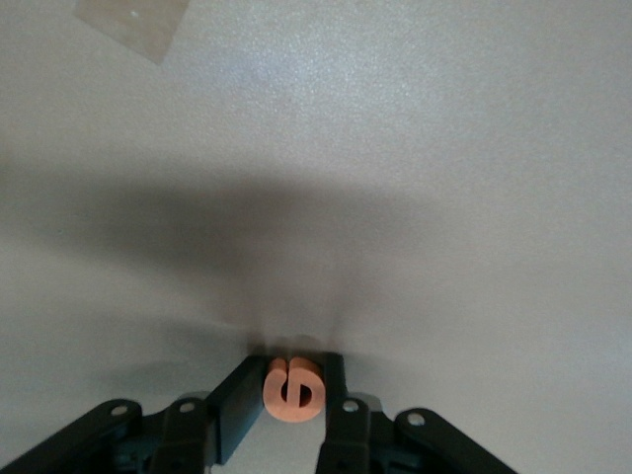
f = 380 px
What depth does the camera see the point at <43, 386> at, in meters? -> About 0.150 m.
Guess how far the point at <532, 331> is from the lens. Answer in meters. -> About 0.160 m.
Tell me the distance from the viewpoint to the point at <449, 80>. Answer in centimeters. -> About 13.5 cm.
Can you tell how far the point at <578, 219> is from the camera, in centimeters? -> About 15.1 cm.
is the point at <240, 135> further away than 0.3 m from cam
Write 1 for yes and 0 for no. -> 0
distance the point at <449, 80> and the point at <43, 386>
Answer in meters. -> About 0.194 m.
